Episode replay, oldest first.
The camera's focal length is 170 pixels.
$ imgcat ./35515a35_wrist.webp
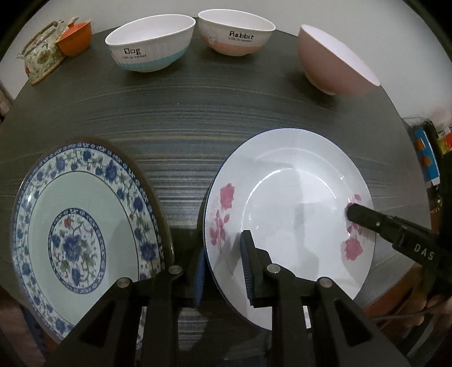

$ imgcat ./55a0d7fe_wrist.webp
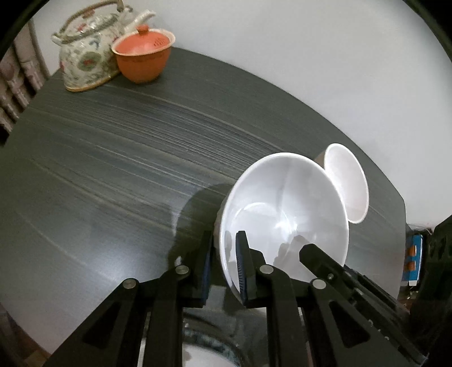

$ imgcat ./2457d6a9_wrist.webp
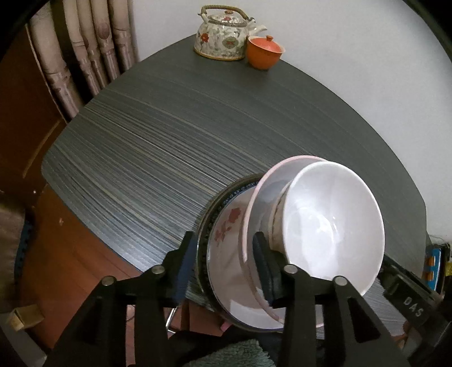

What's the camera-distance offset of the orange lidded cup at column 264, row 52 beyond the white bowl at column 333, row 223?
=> 13.0 centimeters.
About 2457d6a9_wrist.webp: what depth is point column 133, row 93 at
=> 25.3 centimeters.
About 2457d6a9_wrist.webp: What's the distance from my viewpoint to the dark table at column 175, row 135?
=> 24.1 centimeters.
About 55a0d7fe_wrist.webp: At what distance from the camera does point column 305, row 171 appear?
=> 13.7 centimeters.
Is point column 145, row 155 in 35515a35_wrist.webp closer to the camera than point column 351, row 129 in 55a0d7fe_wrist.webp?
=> Yes.
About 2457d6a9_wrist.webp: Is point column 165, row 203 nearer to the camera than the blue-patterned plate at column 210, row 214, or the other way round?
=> The blue-patterned plate at column 210, row 214.
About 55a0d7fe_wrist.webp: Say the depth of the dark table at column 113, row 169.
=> 16.5 centimeters.
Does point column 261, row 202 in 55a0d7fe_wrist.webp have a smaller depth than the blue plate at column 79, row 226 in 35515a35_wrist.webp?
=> No.
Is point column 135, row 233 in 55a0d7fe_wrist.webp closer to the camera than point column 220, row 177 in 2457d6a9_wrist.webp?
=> Yes.
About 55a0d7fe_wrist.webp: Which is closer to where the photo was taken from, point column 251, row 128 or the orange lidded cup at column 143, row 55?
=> The orange lidded cup at column 143, row 55.
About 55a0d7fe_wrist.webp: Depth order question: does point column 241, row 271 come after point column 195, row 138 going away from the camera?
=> No.
